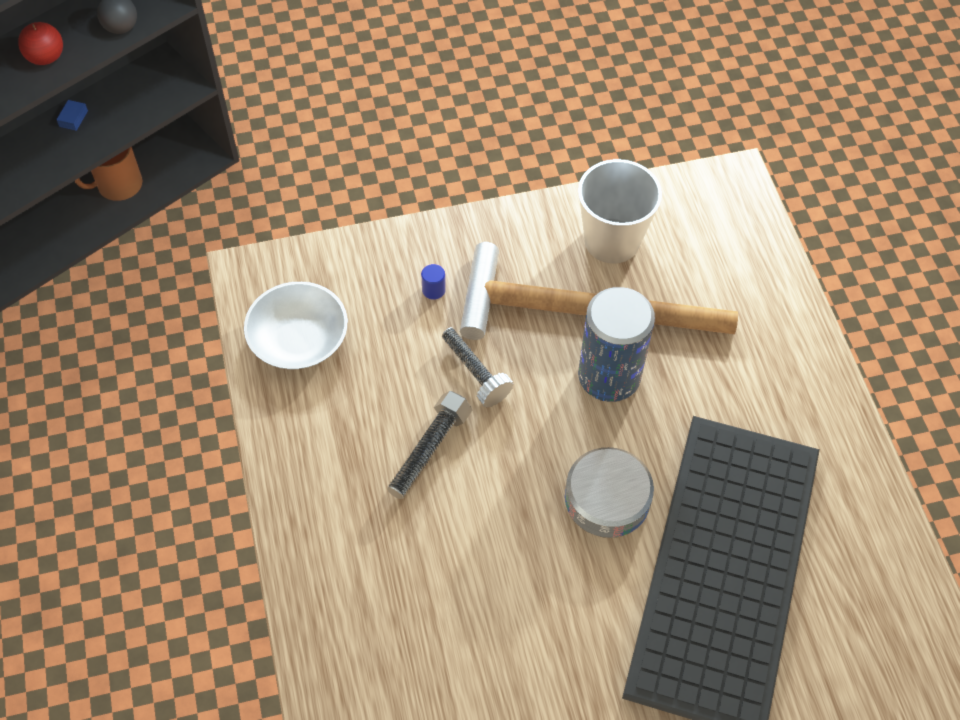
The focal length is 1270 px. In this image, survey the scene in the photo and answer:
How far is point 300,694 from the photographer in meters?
1.163

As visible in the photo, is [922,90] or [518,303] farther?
[922,90]

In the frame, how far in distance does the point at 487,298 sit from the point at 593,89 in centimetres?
151.3

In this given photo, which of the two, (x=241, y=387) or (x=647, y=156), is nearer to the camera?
(x=241, y=387)

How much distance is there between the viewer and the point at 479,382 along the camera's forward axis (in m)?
1.312

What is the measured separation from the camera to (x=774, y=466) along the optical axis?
1266 mm

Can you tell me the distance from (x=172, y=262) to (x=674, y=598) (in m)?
1.595

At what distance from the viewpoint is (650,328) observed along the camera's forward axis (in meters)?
1.228

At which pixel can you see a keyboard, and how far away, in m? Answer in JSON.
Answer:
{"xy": [723, 576], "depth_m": 1.210}

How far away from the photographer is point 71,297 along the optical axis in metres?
2.475

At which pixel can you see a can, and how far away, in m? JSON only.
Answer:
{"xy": [608, 492], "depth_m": 1.231}

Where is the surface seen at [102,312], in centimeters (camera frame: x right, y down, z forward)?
(-72.8, -9.2, 245.7)

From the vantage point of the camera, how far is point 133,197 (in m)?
2.586

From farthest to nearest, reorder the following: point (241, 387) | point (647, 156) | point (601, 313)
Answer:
1. point (647, 156)
2. point (241, 387)
3. point (601, 313)

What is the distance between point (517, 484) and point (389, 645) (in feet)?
0.674

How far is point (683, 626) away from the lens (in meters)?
1.181

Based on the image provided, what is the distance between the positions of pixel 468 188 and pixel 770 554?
1.528m

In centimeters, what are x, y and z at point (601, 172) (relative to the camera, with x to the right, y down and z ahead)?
(13.2, -20.3, 138.0)

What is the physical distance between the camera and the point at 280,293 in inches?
53.67
